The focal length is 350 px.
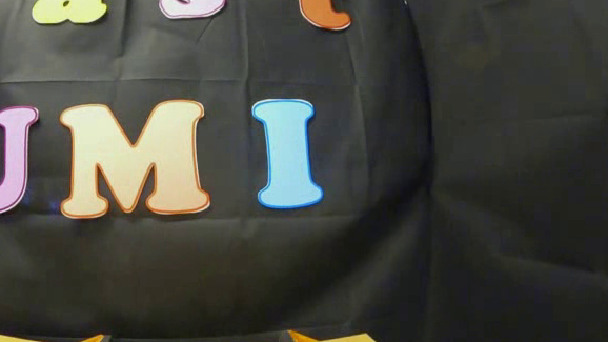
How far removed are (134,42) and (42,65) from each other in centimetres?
26.1

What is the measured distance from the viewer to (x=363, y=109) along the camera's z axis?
977 millimetres

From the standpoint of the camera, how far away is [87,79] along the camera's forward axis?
74.1cm

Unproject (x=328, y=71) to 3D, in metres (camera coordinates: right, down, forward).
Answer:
(0.086, -0.320, 0.961)

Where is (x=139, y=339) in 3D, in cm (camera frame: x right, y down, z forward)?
(-39.1, 48.5, 70.9)

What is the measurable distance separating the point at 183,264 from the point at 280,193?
1.027 ft

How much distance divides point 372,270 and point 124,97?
2.797ft

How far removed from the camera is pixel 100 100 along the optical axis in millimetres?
748

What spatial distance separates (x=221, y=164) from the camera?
0.83 metres

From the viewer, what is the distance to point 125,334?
2.300 feet

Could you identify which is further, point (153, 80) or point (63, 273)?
point (153, 80)

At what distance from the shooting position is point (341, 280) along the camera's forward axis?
920mm

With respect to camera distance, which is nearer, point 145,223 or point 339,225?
point 145,223

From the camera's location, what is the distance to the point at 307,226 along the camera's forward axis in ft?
2.88

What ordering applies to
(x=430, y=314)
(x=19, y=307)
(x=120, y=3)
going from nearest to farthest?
(x=19, y=307) → (x=120, y=3) → (x=430, y=314)

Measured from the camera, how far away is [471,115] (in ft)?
3.00

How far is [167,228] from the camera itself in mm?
767

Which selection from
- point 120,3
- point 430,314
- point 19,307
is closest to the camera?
point 19,307

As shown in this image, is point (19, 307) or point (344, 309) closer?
point (19, 307)

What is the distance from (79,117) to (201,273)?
1.784 ft

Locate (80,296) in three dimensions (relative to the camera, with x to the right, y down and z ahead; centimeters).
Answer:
(-53.4, 35.0, 67.1)

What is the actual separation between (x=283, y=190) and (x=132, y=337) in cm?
58.3

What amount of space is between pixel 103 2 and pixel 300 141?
28.45 inches
